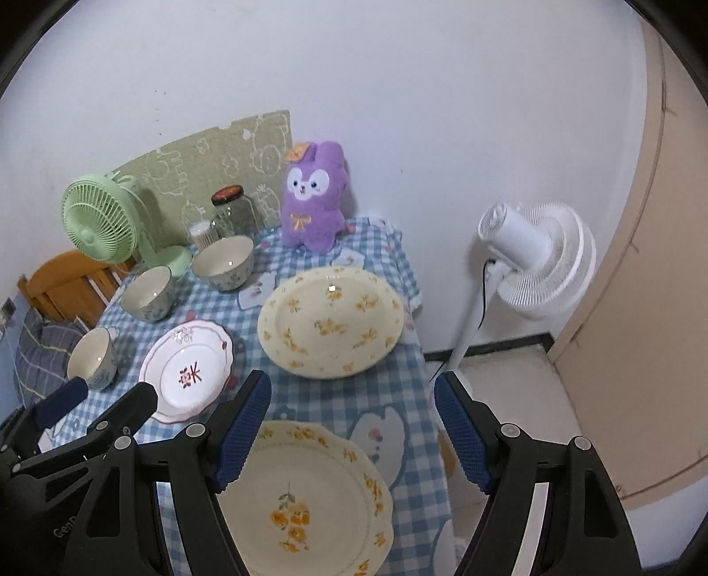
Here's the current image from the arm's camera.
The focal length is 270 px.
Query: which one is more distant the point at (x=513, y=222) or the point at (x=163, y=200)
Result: point at (x=163, y=200)
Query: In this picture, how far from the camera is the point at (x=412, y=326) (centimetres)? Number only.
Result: 39.7
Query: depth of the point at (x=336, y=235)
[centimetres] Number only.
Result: 57.2
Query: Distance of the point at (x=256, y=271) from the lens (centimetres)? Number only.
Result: 50.9
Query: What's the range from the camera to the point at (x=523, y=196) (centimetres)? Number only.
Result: 58.0
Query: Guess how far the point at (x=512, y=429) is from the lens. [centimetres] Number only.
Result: 7.1
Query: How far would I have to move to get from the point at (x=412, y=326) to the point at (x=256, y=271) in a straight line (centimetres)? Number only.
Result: 31.3
